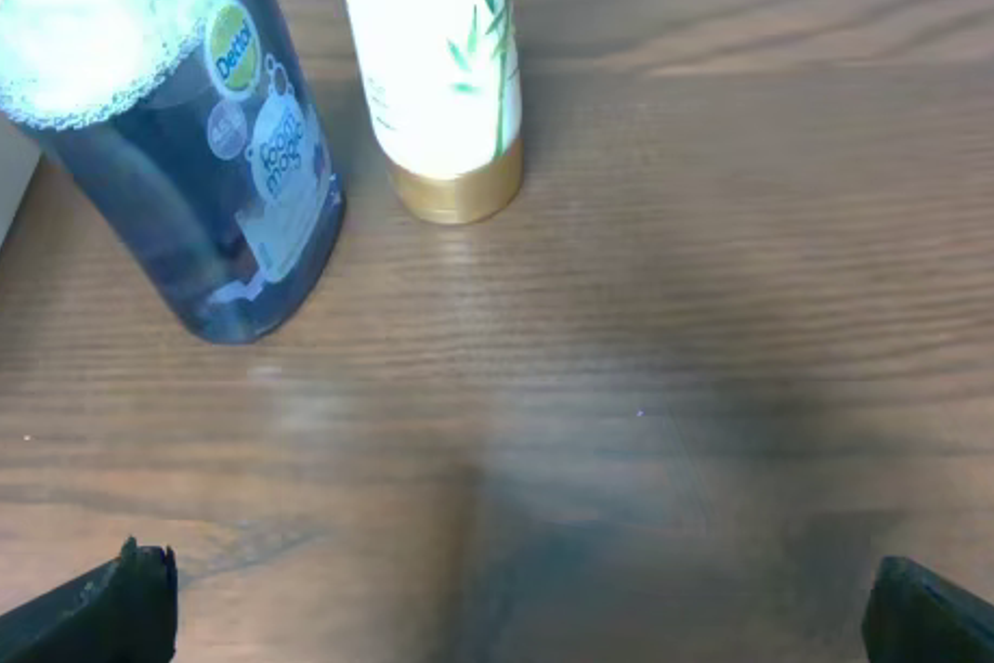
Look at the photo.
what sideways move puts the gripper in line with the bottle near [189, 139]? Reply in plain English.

Lining my fingers up with the bottle near [189, 139] takes a sideways move of 0.078 meters left.

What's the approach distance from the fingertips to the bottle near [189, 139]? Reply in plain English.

The axial distance from the jaws to the bottle near [189, 139] is 0.099 meters.

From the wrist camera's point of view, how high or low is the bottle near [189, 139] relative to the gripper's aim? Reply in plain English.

The vertical component of the bottle near [189, 139]'s offset from the gripper axis, in the wrist image, is 0.048 meters up.

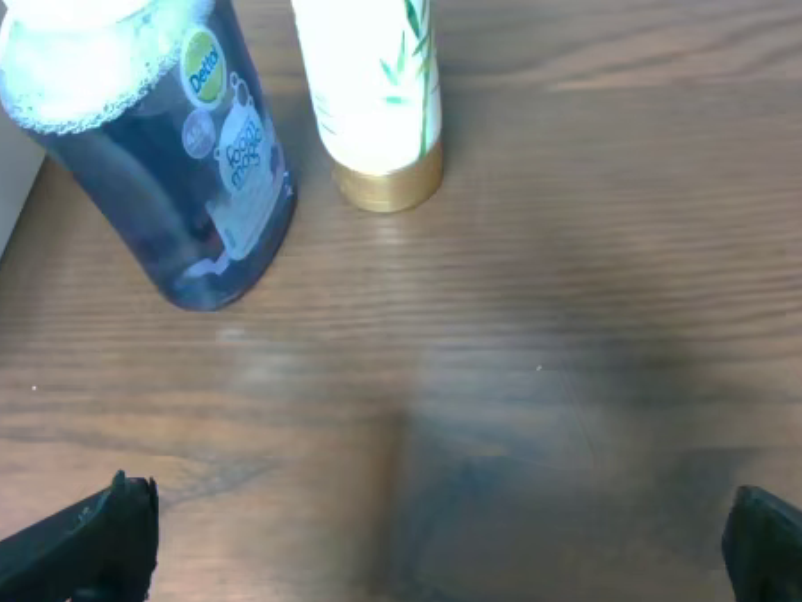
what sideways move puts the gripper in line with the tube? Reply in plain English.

Lining my fingers up with the tube takes a sideways move of 0.021 meters left.

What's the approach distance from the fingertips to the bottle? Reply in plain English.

The axial distance from the jaws to the bottle is 0.099 meters.

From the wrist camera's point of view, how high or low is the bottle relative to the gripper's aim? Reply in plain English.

The vertical component of the bottle's offset from the gripper axis, in the wrist image, is 0.046 meters up.

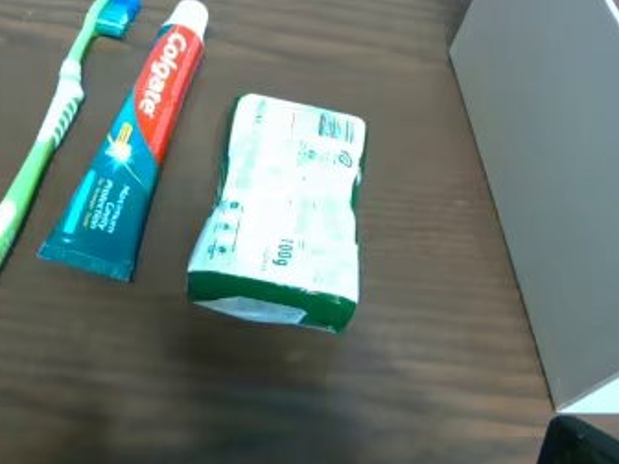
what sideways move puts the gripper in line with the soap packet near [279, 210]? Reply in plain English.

Lining my fingers up with the soap packet near [279, 210] takes a sideways move of 0.014 meters right.

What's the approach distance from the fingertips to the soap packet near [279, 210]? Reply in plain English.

The axial distance from the jaws to the soap packet near [279, 210] is 0.119 meters.

